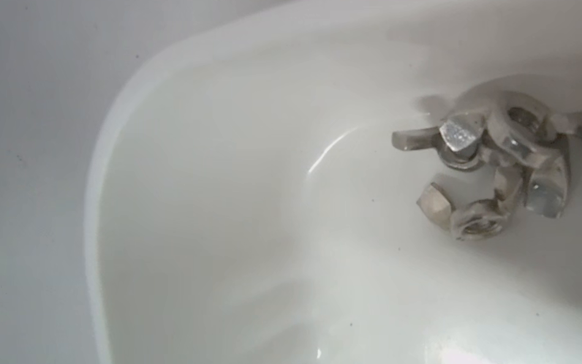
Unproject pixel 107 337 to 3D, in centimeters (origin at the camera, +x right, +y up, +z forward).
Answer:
(-4.3, -3.5, 11.8)

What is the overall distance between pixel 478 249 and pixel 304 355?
7.2 cm

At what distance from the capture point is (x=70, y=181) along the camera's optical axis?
0.800 ft

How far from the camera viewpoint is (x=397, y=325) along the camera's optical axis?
13.7cm

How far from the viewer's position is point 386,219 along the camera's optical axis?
0.132 m

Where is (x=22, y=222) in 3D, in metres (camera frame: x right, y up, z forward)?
(-0.150, -0.019, 0.281)

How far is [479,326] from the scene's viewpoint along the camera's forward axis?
4.72 inches

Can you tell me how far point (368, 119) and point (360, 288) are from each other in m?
0.054

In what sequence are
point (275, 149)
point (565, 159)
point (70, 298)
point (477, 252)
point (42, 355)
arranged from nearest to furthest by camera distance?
1. point (565, 159)
2. point (477, 252)
3. point (275, 149)
4. point (70, 298)
5. point (42, 355)

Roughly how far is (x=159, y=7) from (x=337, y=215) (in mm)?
113

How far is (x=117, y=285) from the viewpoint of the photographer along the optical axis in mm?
117

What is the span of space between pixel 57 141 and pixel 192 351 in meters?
0.161

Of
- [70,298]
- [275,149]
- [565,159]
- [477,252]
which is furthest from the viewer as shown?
[70,298]

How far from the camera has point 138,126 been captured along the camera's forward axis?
0.106 meters

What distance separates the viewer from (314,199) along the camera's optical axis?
5.75 inches

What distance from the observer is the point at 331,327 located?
0.153 m

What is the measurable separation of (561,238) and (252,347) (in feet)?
0.324

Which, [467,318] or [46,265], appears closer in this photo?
[467,318]

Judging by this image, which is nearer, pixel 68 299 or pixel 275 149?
pixel 275 149

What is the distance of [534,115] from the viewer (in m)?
0.096

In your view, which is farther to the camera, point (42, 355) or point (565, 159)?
point (42, 355)

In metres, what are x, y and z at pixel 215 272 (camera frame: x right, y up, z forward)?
(-0.021, -0.024, 0.133)

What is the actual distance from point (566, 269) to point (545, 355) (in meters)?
0.025
